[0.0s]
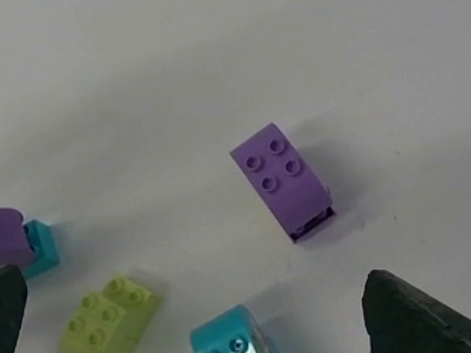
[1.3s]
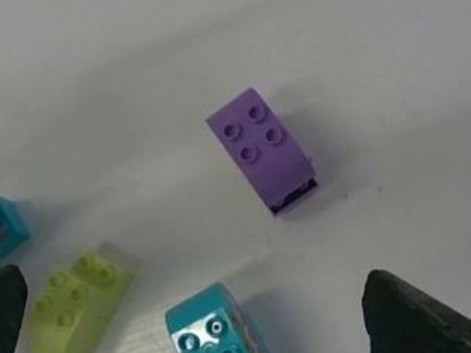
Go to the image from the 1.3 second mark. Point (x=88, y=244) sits 379 millimeters from the camera.
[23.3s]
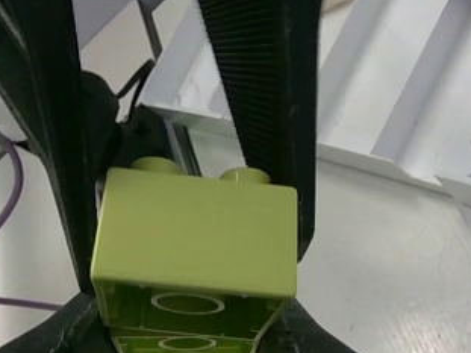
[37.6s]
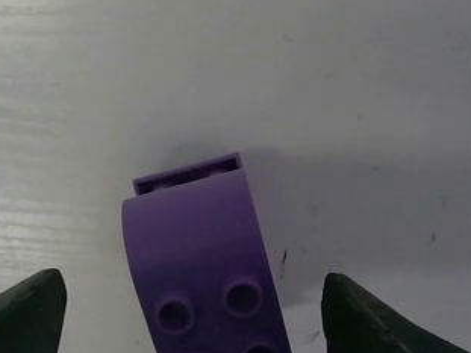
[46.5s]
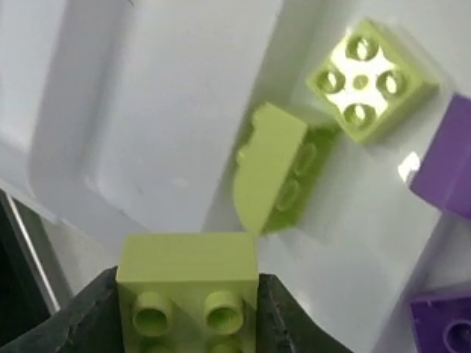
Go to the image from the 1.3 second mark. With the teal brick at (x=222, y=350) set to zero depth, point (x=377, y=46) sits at 94 millimeters.
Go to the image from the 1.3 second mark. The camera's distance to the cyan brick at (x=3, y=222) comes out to 373 millimeters.
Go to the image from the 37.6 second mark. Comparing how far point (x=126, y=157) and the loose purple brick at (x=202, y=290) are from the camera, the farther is point (x=126, y=157).
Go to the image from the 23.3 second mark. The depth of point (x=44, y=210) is 731 millimeters.
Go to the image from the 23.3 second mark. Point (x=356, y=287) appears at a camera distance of 413 millimeters.
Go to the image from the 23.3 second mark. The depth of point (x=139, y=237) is 93 millimeters.
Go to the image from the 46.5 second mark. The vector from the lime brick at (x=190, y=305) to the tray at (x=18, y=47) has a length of 258 millimeters.
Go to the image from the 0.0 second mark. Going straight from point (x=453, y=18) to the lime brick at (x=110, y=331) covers 297 millimeters.
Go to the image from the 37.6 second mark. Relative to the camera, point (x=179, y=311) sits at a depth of 136 millimeters.
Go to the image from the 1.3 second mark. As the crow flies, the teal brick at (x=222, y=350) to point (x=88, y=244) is 138 millimeters.
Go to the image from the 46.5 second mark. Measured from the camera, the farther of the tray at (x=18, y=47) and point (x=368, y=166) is the tray at (x=18, y=47).
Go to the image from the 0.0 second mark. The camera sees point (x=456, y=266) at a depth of 347 millimeters.
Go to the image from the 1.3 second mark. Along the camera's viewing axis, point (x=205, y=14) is 408 millimeters out.
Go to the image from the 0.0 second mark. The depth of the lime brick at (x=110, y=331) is 347 millimeters.
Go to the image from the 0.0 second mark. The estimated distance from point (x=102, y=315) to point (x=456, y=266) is 211 millimeters.
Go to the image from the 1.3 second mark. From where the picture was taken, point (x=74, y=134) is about 405 millimeters away.
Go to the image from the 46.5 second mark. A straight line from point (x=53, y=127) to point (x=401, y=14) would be 169 millimeters long.
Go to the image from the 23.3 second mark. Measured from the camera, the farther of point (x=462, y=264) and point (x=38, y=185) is point (x=38, y=185).
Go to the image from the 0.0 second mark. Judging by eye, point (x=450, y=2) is 406 millimeters from the camera.
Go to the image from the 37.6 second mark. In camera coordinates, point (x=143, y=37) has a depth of 175 millimeters.
